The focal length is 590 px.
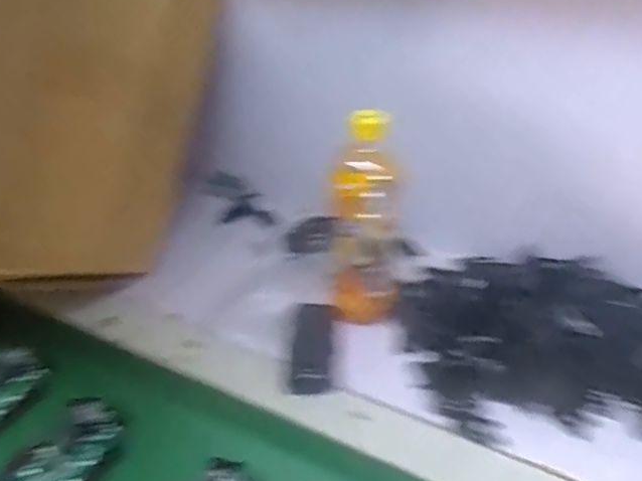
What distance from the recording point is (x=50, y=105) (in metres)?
0.564

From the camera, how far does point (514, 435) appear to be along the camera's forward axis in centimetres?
50.2

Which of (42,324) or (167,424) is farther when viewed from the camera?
(42,324)

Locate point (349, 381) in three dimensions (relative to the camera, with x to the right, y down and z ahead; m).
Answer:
(0.026, 0.129, 0.544)

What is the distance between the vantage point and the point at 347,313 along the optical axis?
0.603m

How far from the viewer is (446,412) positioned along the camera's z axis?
0.518 metres

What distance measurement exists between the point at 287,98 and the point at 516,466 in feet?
1.828

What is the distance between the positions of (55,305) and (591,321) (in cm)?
53.2

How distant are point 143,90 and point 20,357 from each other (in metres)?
0.313

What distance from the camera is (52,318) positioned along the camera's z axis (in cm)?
61.3

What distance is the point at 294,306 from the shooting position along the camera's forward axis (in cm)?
60.5

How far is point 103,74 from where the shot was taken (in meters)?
0.575

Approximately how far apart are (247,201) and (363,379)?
368mm

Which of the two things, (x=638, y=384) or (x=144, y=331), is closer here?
(x=638, y=384)

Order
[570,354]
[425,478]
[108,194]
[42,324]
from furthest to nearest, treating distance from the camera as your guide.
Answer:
[108,194], [42,324], [570,354], [425,478]

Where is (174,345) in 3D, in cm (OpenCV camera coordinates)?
(-14.6, 10.5, 59.7)

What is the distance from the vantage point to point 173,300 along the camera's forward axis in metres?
0.651

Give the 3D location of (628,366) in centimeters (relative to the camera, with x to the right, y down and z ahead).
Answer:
(27.7, 11.4, 52.7)

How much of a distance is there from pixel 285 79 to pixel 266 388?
435 mm

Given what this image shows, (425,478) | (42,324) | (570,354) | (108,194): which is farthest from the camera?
(108,194)

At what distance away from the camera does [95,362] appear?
565 millimetres

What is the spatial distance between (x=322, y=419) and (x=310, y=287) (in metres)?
0.145
